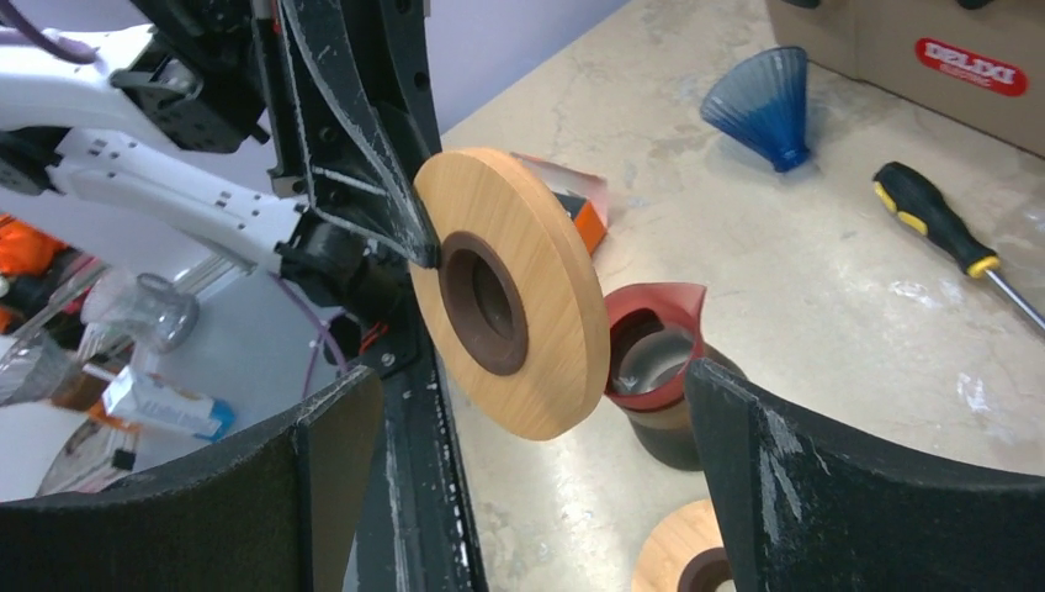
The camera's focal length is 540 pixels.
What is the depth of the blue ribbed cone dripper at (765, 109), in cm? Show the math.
True size ≈ 8.4 cm
Edge pixels: (700, 112), (806, 108)
Size in the image = √((806 − 700)² + (112 − 108)²) = 106 px
Distance = focal length × true size / size in the image = 540 × 8.4 / 106 = 42.8 cm
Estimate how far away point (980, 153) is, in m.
0.39
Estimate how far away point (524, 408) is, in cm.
21.8
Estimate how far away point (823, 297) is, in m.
0.39
